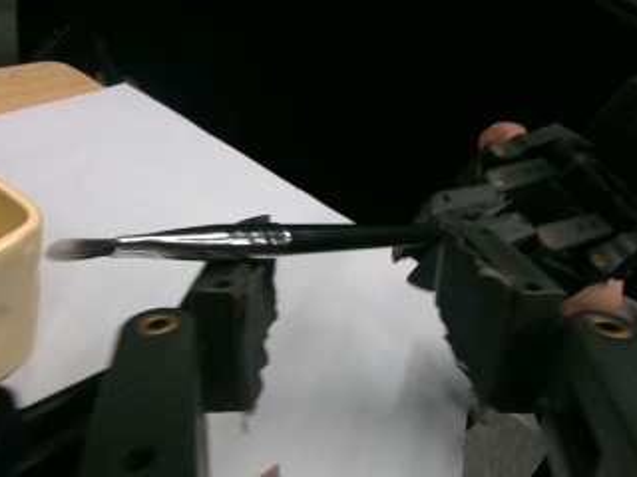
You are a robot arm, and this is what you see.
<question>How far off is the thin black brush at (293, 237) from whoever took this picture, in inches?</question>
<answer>about 3.7 in</answer>
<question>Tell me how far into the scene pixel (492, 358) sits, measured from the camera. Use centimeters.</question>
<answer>about 7.9 cm</answer>
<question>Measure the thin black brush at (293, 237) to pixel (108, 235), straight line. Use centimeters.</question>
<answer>about 29.9 cm</answer>
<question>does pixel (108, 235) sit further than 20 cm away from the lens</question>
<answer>yes</answer>
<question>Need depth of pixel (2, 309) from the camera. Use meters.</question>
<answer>about 0.194 m</answer>
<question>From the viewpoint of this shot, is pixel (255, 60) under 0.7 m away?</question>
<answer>no</answer>
